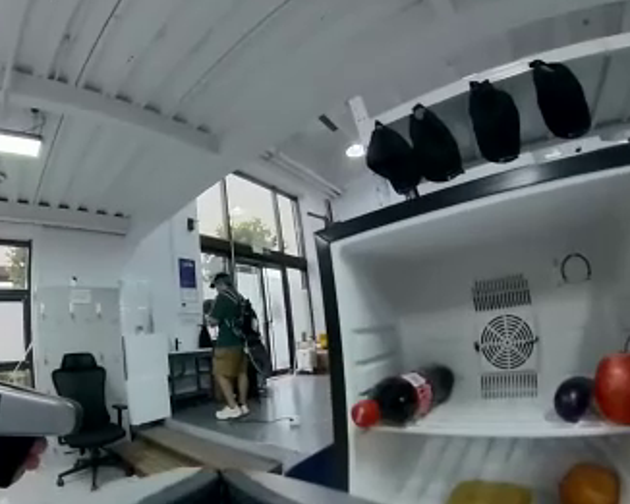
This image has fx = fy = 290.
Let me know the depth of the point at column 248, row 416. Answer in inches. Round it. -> Roughly 106 in from the viewpoint.
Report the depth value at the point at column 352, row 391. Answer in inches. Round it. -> 13 in from the camera.
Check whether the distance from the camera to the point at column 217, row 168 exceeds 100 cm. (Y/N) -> Y
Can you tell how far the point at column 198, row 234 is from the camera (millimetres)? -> It's 4369 mm away.
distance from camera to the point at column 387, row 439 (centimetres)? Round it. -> 38 cm.
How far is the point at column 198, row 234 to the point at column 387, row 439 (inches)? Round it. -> Straight line: 176 in.
